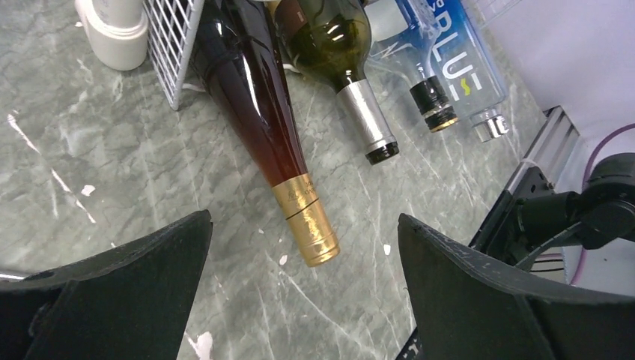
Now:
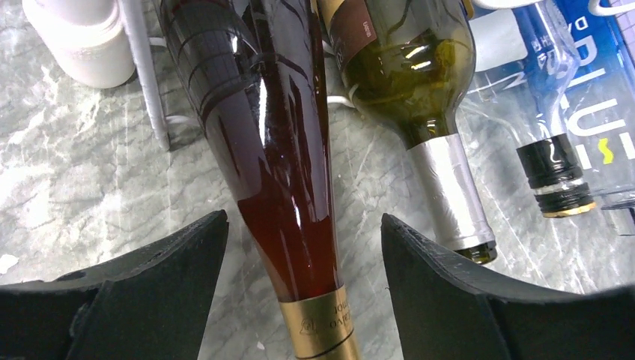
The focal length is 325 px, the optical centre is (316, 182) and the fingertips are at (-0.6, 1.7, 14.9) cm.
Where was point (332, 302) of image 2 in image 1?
[304, 180]
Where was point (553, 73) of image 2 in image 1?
[423, 37]
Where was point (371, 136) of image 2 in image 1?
[312, 92]
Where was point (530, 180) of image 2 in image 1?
[420, 109]
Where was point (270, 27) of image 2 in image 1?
[241, 17]
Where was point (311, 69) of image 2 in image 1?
[271, 45]
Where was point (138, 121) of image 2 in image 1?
[152, 92]
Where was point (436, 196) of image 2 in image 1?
[358, 119]
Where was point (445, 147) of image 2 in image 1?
[358, 87]
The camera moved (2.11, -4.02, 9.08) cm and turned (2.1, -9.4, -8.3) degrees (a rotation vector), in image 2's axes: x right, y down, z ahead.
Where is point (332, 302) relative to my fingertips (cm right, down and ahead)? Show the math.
In image 1: (304, 180)
Lens distortion: small
Without the rotation = (304, 180) rotated by (-2.1, 9.4, 8.3) degrees = (357, 194)
Disparity in y = 194 - 302 = -108 px
Pixels from centre = 194 - 182 = 12 px
Depth = (focal length * move down - pixels from centre * move ahead) / disparity = (325 * (-4.02) - 12 * 9.08) / (-108) = (-1306.5 - 108.96) / (-108) = -1415.46 / (-108) = 13.1 cm
Right of the camera = (x - centre x) * depth / focal length = (332 - 316) * 13.1 / 325 = 0.6 cm
Down from the camera = (y - centre y) * depth / focal length = (302 - 182) * 13.1 / 325 = 4.8 cm
From the fingertips = (right, down, depth) - fingertips = (0.6, 4.8, 13.1) - (-0.6, 1.7, 14.9) = (1.2, 3.1, -1.8) cm
Would closing now pinch that exact spot? maybe
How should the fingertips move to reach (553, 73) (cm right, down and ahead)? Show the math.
In image 1: (423, 37)
Lens distortion: small
Without the rotation = (423, 37) rotated by (-2.1, 9.4, 8.3) degrees = (505, 62)
Disparity in x = 505 - 553 = -48 px
Pixels from centre = 505 - 316 = 189 px
Depth = (focal length * move right - pixels from centre * move ahead) / disparity = (325 * 2.11 - 189 * 9.08) / (-48) = (685.75 - 1716.12) / (-48) = -1030.37 / (-48) = 21.5 cm
Right of the camera ~ 15.9 cm
Down from the camera ~ -7.3 cm
From the fingertips = (right, down, depth) - fingertips = (15.9, -7.3, 21.5) - (-0.6, 1.7, 14.9) = (16.5, -9.0, 6.6) cm
Would closing now pinch that exact spot? no
